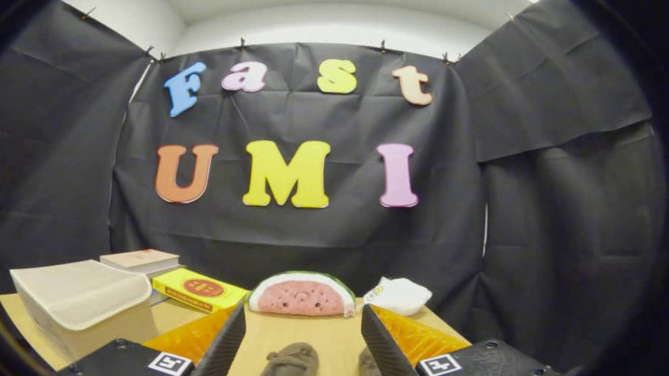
**From where this photo was taken, how far away is the watermelon-slice plush in meters? Round it. Number only.**
0.59

**Point to the wooden table, then give the depth in meters.**
[322, 333], 0.49 meters

**Looking at this photo, what's the depth of the spot at [287, 370] in meters? Round it. Number only.**
0.24

**For the log: distance between the spot at [430, 219] and the spot at [404, 110] in meters? Round it. Number only.**
0.58

**Is a yellow flat box in the frame? Return a boolean.**
True

